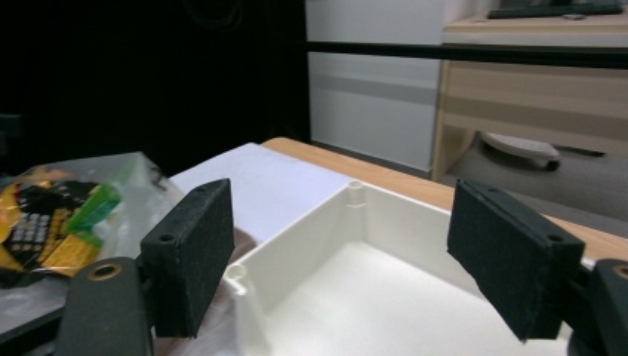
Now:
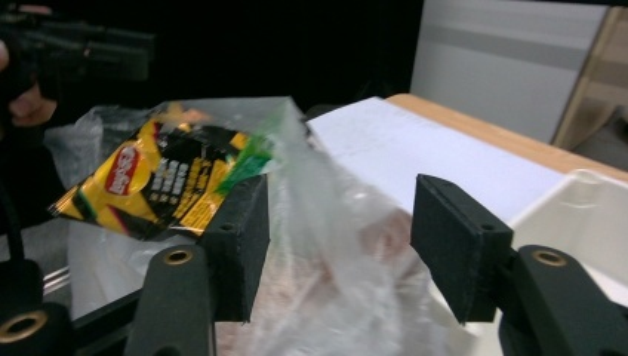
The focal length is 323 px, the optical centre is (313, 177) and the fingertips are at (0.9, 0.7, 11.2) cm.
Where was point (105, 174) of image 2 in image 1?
out of view
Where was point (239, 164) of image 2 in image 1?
[92, 209]
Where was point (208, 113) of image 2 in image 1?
[67, 171]
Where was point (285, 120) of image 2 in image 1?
[133, 170]
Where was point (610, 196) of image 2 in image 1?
[372, 196]
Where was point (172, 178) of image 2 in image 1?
[34, 229]
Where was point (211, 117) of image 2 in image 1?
[69, 174]
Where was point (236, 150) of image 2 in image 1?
[93, 198]
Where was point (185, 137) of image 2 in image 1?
[46, 192]
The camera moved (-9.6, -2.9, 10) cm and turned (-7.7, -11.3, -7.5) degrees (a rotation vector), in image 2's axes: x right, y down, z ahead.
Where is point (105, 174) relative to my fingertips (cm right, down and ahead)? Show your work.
In image 1: out of view, so can't triangulate
Depth by eye ≈ 26.4 cm
Right of the camera = (x - centre x) × depth / focal length = (105 - 313) × 26.4 / 323 = -17.0 cm
Down from the camera = (y - centre y) × depth / focal length = (174 - 177) × 26.4 / 323 = -0.2 cm
From the fingertips = (right, down, depth) - fingertips = (-17.0, -0.2, 26.4) - (0.9, 0.7, 11.2) = (-17.9, -0.9, 15.2) cm
Between the fingers? no
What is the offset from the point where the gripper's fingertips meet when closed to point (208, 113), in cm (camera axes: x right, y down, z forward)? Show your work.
In image 1: (67, 171)
Lens distortion: small
Corrected for the turn = (67, 171) rotated by (7.7, 11.3, 7.5) degrees = (158, 105)
Disparity in x = 158 - 208 = -50 px
Pixels from centre = 158 - 313 = -155 px
Depth = (focal length × move right - pixels from centre × move ahead) / disparity = (323 × (-9.6) - (-155) × 10) / (-50) = (-3100.8 - (-1550)) / (-50) = -1550.8 / (-50) = 31.0 cm
Right of the camera = (x - centre x) × depth / focal length = (208 - 313) × 31.0 / 323 = -10.1 cm
Down from the camera = (y - centre y) × depth / focal length = (113 - 177) × 31.0 / 323 = -6.1 cm
From the fingertips = (right, down, depth) - fingertips = (-10.1, -6.1, 31.0) - (0.9, 0.7, 11.2) = (-11.0, -6.8, 19.8) cm
Between the fingers? no
